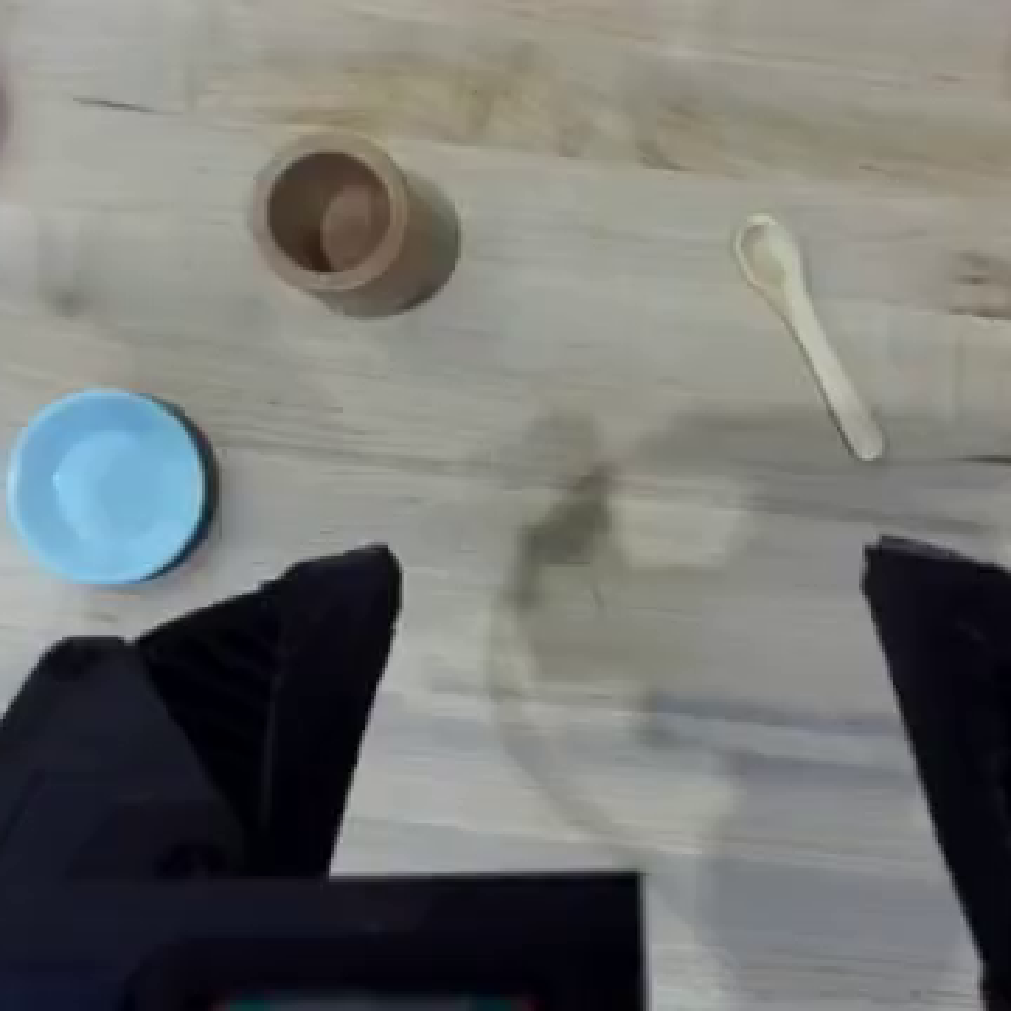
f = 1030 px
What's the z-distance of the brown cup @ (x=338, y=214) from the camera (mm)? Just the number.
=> 409
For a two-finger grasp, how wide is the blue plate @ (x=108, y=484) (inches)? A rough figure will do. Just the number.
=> 3
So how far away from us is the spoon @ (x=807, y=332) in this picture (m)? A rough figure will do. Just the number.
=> 0.42
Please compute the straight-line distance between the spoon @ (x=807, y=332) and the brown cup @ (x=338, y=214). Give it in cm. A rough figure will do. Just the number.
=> 20
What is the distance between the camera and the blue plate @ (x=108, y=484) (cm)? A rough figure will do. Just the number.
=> 42
